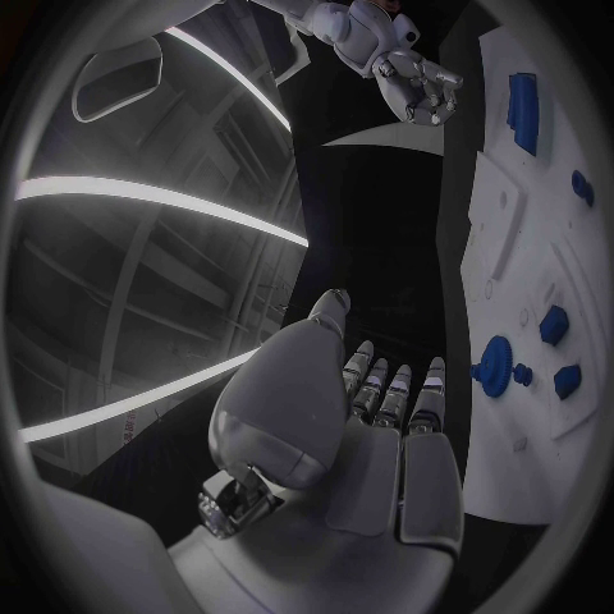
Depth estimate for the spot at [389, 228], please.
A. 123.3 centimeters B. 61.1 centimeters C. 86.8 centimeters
A. 123.3 centimeters
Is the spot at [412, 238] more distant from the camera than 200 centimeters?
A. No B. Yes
A. No
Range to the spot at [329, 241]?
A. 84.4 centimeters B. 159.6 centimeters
B. 159.6 centimeters
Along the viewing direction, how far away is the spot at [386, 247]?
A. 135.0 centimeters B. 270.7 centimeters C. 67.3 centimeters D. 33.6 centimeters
A. 135.0 centimeters
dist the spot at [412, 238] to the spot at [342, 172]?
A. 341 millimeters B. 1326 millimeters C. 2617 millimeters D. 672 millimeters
D. 672 millimeters
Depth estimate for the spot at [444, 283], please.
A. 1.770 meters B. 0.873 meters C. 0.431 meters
C. 0.431 meters
